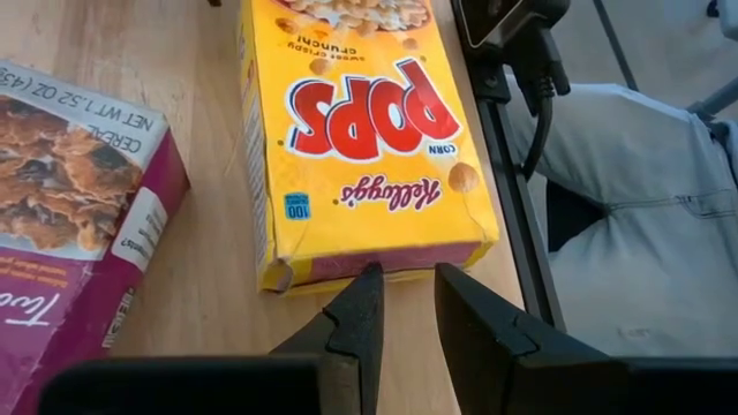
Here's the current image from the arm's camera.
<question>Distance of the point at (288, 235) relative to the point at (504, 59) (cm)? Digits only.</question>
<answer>16.1</answer>
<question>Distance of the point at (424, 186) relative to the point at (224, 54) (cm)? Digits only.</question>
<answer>10.8</answer>
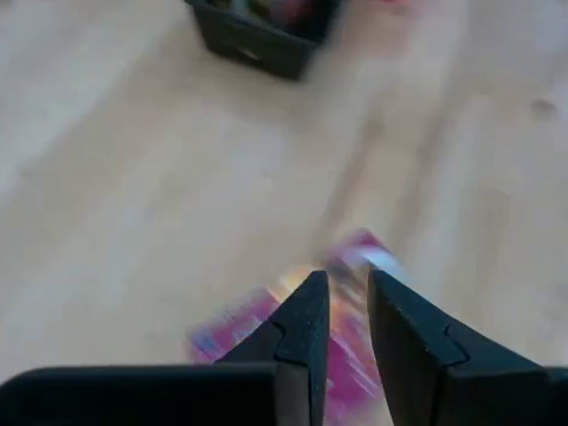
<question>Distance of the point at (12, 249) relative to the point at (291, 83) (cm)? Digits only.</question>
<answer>22.7</answer>
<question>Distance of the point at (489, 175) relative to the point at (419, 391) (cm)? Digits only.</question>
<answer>29.2</answer>
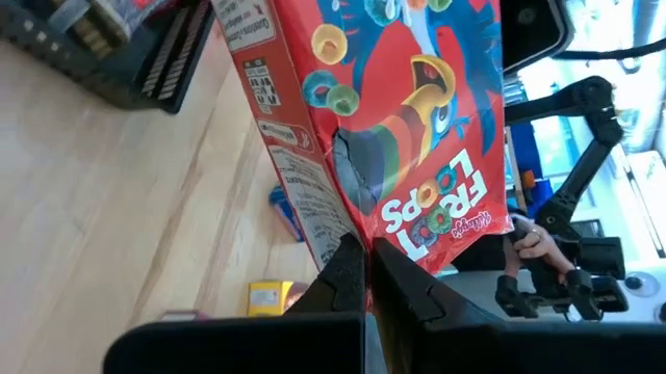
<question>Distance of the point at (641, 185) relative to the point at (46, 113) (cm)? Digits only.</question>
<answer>529.6</answer>
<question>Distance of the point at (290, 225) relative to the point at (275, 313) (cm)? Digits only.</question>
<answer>11.1</answer>
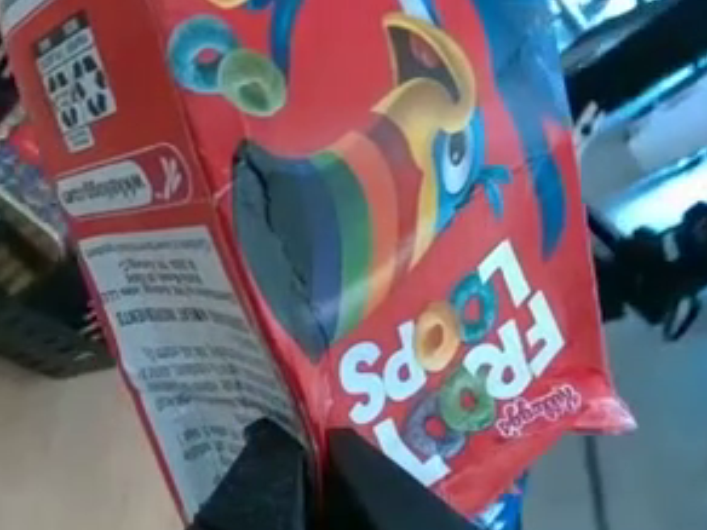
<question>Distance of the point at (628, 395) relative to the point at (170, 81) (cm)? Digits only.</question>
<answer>301.9</answer>
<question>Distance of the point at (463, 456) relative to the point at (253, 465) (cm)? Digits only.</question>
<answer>5.6</answer>
